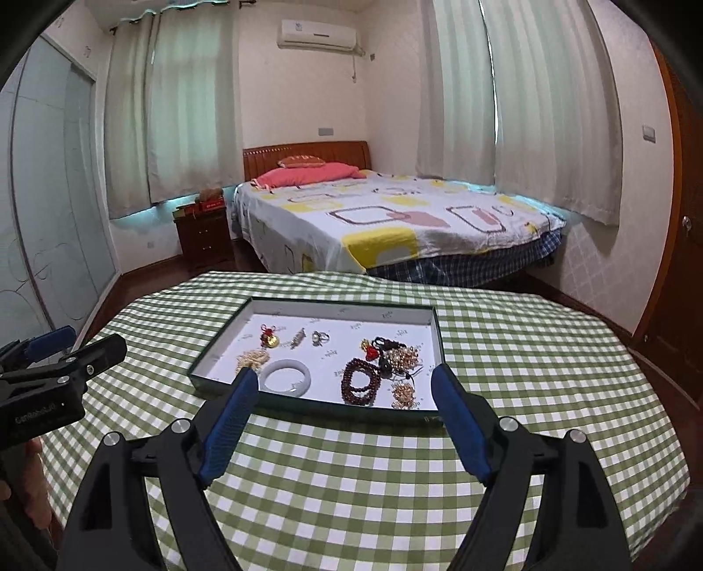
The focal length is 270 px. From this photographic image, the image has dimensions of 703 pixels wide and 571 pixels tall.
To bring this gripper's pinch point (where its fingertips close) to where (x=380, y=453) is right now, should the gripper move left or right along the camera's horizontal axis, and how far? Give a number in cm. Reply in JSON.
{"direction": "right", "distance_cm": 3.8}

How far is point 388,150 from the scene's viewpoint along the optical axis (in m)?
2.406

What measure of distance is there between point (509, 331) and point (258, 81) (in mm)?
2823

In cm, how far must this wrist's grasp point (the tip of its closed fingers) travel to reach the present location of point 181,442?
8.3

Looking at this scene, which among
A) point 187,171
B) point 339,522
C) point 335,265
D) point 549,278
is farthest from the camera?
point 187,171

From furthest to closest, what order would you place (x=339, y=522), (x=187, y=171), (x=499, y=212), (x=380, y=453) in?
(x=187, y=171), (x=499, y=212), (x=380, y=453), (x=339, y=522)

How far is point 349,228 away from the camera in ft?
2.362

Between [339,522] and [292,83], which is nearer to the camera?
[339,522]

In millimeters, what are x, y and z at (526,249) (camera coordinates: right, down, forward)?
(854, -242, 1024)

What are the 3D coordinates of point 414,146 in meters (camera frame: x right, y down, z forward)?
(0.646, -1.387, 2.067)

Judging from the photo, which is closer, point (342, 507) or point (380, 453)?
point (342, 507)

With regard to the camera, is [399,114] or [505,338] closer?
[505,338]

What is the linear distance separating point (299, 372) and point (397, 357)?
5.29 inches

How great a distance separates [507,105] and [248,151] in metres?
2.164

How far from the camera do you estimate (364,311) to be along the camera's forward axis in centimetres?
44.5

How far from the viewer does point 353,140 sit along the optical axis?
2.596 meters

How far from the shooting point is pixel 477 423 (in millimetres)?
76

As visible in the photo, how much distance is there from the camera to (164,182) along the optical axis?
1784mm

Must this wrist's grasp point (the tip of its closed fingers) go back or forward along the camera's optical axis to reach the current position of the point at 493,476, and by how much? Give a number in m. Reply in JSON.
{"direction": "back", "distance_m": 0.073}

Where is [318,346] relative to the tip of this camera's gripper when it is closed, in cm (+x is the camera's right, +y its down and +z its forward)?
(-3.8, 3.2, 27.4)

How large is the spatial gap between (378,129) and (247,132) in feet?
4.405

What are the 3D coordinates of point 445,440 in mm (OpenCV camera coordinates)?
(111, 151, 249)

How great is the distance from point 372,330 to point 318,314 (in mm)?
98

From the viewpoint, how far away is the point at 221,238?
81.15 inches

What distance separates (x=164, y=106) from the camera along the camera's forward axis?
1461 mm

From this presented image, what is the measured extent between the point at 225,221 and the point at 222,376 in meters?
2.009

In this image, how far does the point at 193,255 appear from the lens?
2.000 meters
